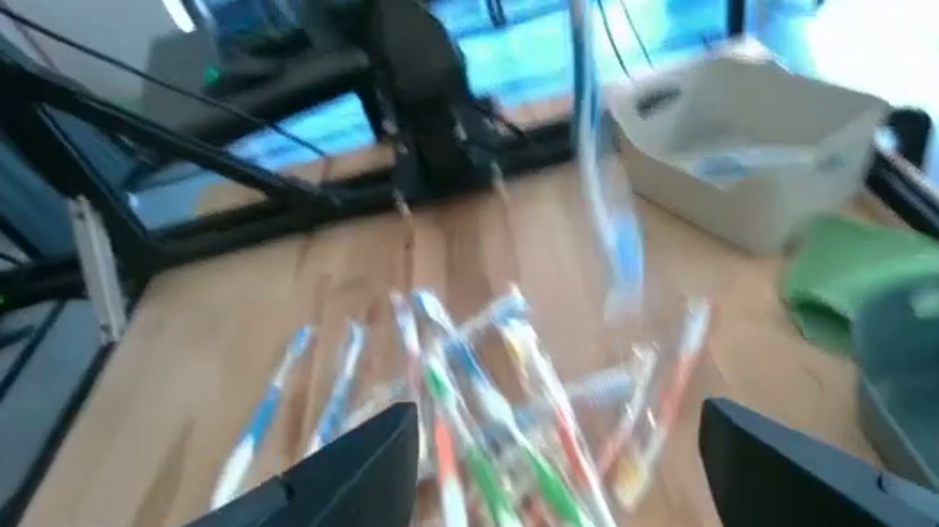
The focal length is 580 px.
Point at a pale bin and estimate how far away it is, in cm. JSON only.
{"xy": [754, 143], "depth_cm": 55.8}
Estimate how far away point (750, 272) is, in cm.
45.3
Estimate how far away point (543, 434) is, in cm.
35.3
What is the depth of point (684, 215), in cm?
51.0
